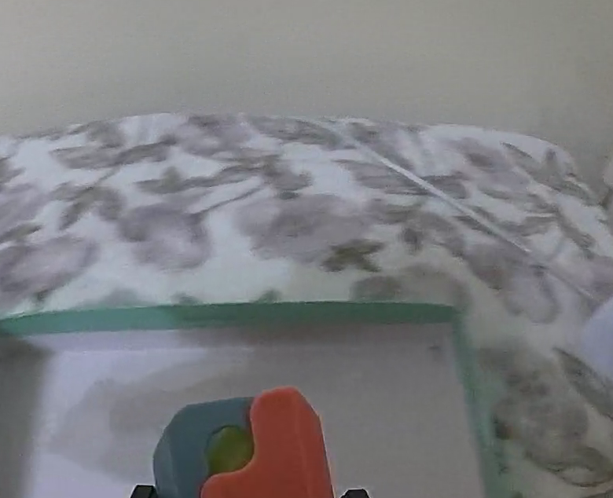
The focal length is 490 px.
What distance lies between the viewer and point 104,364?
209 mm

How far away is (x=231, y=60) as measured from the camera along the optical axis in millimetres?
353

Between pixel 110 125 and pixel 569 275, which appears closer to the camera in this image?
pixel 569 275

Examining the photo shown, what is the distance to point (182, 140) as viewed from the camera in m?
0.341

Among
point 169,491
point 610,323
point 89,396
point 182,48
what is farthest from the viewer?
point 182,48

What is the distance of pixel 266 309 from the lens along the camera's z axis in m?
0.210

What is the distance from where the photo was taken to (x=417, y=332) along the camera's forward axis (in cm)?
22.6

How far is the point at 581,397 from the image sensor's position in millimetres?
224

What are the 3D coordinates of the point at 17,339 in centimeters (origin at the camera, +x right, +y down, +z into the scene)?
(-14.0, 3.8, 20.2)

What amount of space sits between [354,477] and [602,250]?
0.257m

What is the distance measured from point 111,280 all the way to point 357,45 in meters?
0.251

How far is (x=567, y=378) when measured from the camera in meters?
0.232

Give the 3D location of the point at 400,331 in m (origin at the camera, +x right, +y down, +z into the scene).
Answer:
(0.045, 0.038, 0.225)

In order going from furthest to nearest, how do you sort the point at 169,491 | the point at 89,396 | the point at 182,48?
the point at 182,48
the point at 89,396
the point at 169,491

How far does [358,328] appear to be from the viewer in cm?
22.1

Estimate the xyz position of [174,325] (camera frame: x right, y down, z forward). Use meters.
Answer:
(-0.059, 0.034, 0.211)

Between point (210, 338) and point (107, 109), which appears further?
point (107, 109)

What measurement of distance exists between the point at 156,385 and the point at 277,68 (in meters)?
0.261

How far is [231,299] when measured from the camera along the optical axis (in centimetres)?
24.6

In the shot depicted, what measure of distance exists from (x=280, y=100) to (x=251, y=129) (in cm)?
4.2

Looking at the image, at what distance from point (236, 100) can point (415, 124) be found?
0.142m

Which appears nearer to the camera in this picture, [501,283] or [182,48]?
[501,283]

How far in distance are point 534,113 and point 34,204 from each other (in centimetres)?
40.8
